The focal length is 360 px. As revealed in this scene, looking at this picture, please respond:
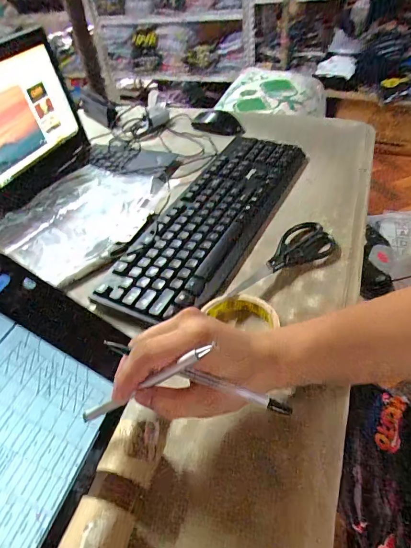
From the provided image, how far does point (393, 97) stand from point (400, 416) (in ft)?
6.721

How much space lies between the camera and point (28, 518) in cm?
23.5

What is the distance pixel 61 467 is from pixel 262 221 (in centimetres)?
39.3

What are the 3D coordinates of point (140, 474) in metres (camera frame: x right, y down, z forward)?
(-0.048, 0.147, 0.263)

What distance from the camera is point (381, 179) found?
205.4 cm

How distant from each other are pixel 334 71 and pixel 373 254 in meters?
1.373

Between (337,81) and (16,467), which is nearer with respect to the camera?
(16,467)

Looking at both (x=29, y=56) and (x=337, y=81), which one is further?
(x=337, y=81)

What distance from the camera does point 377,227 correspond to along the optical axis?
5.488ft

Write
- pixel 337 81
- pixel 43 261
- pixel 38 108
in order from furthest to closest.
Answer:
pixel 337 81 → pixel 38 108 → pixel 43 261

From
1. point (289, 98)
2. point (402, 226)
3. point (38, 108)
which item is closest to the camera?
point (38, 108)

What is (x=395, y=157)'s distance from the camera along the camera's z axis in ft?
7.254

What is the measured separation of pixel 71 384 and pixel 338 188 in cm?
50.0

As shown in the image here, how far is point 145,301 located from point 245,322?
118 mm

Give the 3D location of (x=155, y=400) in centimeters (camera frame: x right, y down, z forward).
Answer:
(-3.5, 8.9, 25.0)

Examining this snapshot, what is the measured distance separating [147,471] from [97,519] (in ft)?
0.141

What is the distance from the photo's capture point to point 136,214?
59.2cm

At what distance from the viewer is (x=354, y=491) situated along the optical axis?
1.500ft

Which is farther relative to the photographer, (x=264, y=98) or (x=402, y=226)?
(x=402, y=226)

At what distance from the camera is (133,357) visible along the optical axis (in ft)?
0.805

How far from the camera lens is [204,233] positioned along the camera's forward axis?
1.619 ft

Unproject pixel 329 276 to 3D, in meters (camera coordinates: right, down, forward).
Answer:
(0.153, 0.003, 0.441)

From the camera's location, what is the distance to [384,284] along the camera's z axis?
139.3cm
